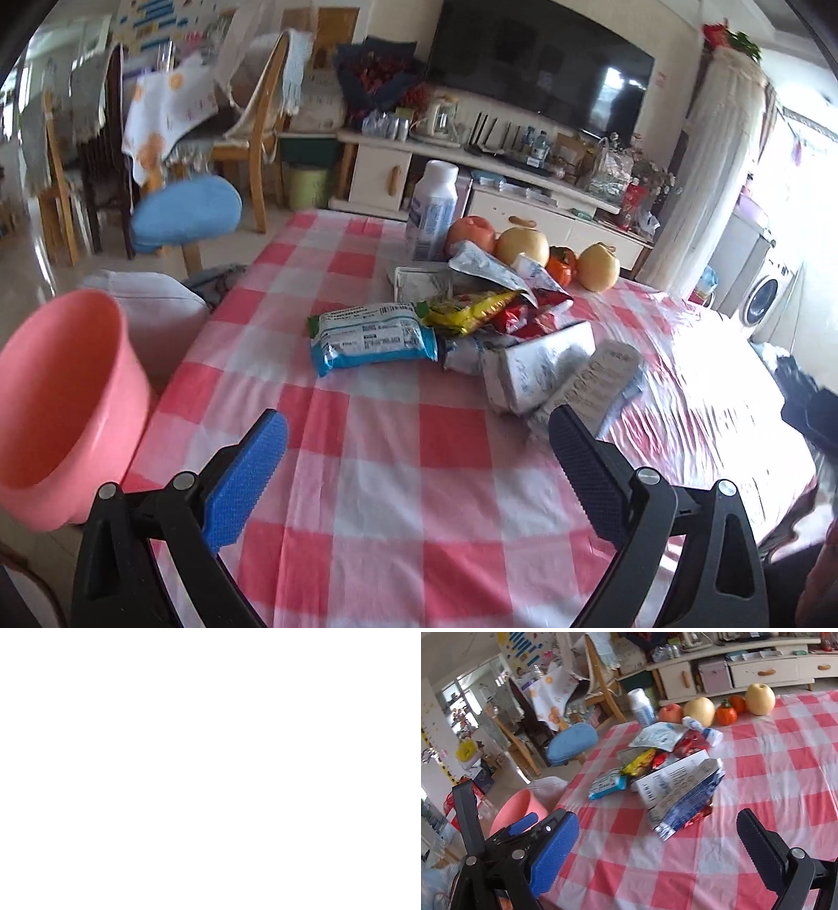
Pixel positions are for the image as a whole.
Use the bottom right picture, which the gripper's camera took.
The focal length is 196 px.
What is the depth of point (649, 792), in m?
0.33
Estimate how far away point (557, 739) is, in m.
0.83
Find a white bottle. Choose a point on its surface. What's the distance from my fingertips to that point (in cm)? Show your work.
Where the fingertips would meet: at (658, 811), depth ≈ 12.9 cm
White bottle: at (641, 706), depth ≈ 48.4 cm
Ahead = object depth - fingertip depth = 48.4 - 12.9 = 35.5 cm
Right of the fingertips ≈ -4.1 cm
Down from the fingertips ≈ -16.4 cm
Distance = sqrt(ahead^2 + right^2 + down^2) = sqrt(35.5^2 + (-4.1)^2 + (-16.4)^2) = 39.3 cm
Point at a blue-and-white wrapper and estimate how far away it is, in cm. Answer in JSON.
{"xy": [607, 785], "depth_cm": 39.5}
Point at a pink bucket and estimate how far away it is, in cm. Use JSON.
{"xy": [516, 809], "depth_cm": 48.5}
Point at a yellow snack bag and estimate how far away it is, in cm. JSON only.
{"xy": [639, 761], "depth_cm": 37.4}
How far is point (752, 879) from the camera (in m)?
0.19
